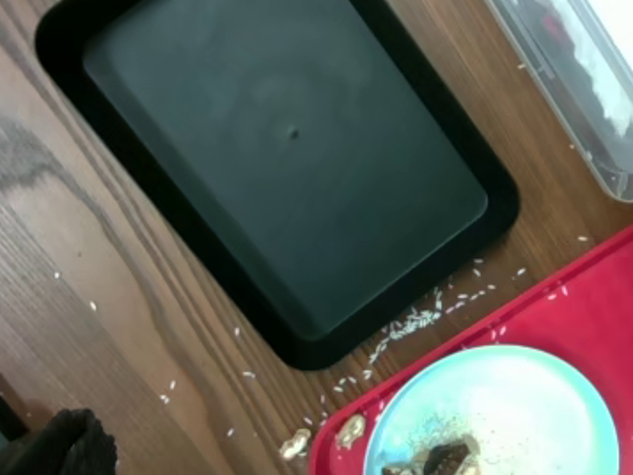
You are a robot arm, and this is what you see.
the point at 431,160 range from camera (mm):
392
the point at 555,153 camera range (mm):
391
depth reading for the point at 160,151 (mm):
399
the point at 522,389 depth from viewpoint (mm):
405
